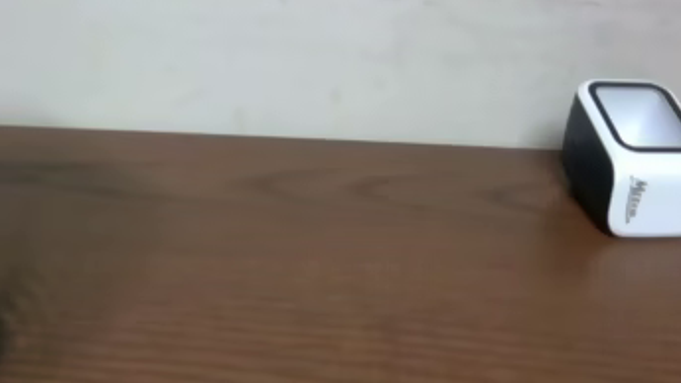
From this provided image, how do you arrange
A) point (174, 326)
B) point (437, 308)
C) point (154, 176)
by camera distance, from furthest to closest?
point (154, 176), point (437, 308), point (174, 326)

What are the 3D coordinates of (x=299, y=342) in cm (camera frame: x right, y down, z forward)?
(-2.4, 8.8, 36.9)

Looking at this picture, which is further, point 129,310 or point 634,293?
point 634,293

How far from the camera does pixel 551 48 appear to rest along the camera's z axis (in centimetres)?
60.0

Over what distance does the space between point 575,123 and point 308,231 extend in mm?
247

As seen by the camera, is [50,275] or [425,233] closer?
[50,275]

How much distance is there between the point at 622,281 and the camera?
0.445 meters

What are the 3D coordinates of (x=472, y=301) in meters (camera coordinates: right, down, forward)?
(0.086, 0.072, 0.415)

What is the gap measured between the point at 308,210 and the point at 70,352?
0.213m

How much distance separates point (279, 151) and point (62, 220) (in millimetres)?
205

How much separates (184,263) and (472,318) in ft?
0.636

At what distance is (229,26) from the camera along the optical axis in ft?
1.911

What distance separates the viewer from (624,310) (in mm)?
415

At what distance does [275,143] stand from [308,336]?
10.97 inches

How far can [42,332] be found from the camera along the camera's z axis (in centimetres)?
36.3

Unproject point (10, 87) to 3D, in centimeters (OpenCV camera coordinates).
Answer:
(-30.9, -9.7, 60.2)

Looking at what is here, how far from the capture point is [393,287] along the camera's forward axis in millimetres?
423

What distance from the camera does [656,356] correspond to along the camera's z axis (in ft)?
1.236

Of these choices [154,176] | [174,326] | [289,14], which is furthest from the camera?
[289,14]

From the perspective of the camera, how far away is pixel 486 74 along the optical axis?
1.995 ft

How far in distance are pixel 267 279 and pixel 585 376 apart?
0.203 meters

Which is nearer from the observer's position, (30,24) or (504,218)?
(504,218)

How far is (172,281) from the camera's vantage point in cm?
41.3
